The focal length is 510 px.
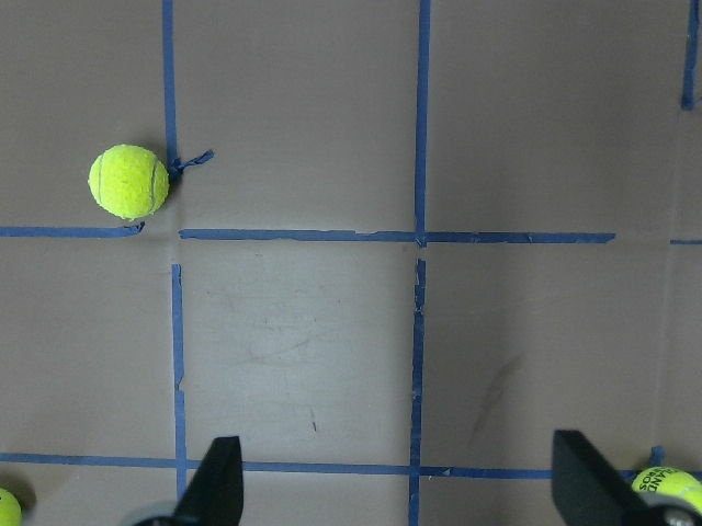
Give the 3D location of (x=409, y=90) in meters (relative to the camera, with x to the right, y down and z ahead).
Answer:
(0.050, -0.161, 0.475)

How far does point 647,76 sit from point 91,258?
559 millimetres

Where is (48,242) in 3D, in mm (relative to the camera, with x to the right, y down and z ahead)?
(-306, -19, 504)

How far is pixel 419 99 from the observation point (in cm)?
47.6

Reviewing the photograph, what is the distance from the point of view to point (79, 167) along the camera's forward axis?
49.4cm

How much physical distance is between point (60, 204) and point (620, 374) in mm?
577

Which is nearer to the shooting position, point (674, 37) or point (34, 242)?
point (674, 37)

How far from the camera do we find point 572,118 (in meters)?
0.473

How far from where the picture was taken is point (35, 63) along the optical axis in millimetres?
483

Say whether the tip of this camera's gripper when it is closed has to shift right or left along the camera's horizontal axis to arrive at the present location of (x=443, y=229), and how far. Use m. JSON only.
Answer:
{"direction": "right", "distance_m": 0.073}

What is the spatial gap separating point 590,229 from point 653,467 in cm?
24.0

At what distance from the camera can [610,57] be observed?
0.465 m

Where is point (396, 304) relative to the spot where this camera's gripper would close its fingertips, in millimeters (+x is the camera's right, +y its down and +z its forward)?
(28, -17, 339)

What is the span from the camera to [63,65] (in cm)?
48.3

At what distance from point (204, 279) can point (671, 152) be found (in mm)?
463

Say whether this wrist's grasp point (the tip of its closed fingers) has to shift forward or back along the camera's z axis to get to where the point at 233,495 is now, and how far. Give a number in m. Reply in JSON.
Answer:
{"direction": "back", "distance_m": 0.025}

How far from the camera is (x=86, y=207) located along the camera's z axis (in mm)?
499

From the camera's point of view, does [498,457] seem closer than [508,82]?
No

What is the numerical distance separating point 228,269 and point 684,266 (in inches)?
17.38

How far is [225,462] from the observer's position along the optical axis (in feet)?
0.424

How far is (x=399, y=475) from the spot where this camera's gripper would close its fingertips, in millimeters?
396

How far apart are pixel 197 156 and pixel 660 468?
537mm

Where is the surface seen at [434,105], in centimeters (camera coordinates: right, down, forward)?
(7.4, -14.7, 47.6)

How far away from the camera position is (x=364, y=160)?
0.484 m
